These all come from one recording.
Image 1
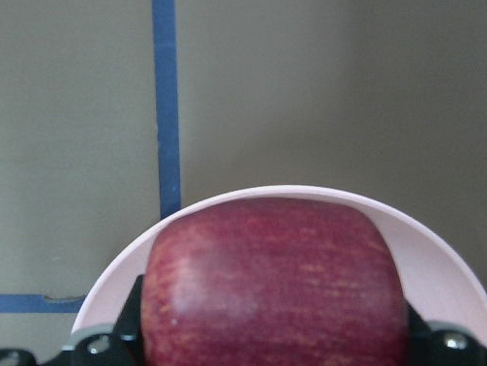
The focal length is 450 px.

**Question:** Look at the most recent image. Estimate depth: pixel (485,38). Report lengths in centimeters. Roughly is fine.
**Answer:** 20 cm.

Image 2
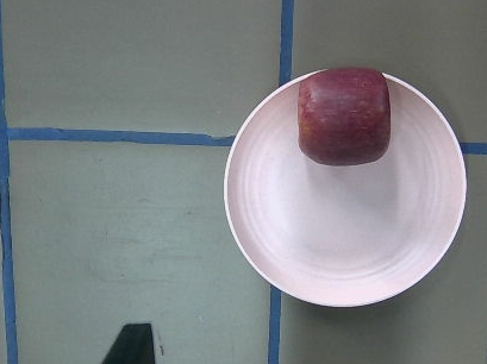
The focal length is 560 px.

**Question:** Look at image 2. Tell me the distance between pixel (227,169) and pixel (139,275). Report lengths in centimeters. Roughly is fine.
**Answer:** 13 cm.

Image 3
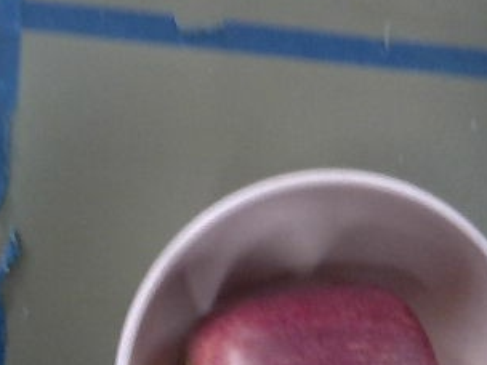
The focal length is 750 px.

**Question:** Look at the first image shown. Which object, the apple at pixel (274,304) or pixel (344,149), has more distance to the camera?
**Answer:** Pixel (344,149).

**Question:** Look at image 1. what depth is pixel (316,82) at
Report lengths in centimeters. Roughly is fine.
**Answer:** 20 cm.

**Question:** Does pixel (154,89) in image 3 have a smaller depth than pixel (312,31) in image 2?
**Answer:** Yep.

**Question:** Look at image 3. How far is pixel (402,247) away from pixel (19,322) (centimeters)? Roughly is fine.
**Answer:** 13 cm.

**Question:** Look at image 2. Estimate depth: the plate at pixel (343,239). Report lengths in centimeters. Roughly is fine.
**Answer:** 47 cm.

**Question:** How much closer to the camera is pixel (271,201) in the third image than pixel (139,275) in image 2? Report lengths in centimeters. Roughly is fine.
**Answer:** 26 cm.

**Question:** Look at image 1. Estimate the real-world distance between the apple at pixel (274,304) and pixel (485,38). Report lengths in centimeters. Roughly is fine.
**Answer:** 16 cm.

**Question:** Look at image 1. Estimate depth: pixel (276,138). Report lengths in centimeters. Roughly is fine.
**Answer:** 21 cm.

